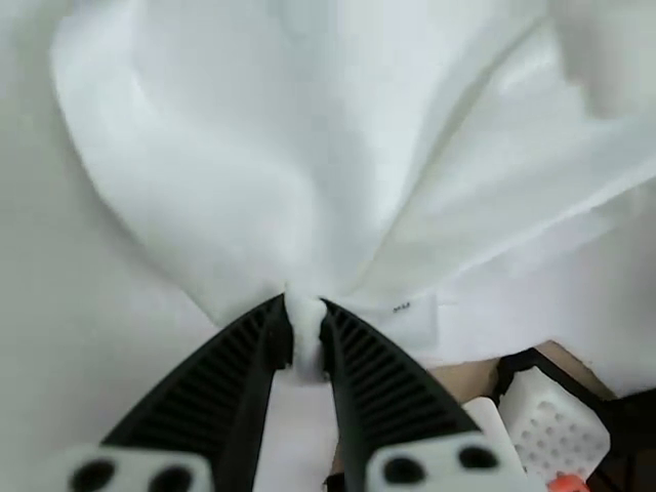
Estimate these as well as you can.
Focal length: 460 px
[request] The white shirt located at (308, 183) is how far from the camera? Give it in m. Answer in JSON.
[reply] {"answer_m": 0.145}
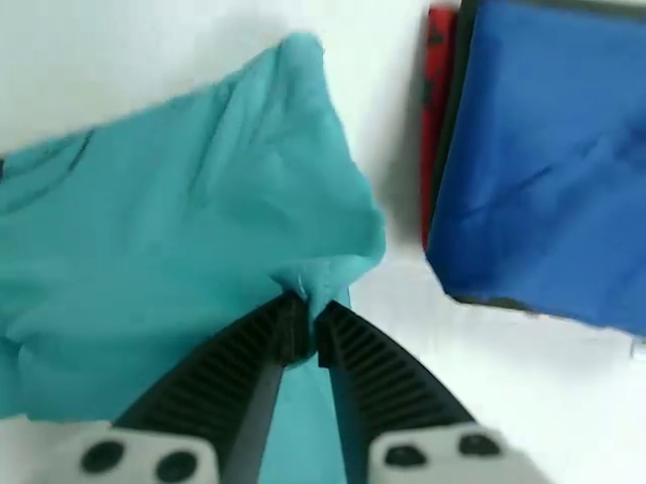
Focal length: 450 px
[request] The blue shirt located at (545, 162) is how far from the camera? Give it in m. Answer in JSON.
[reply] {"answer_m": 0.183}
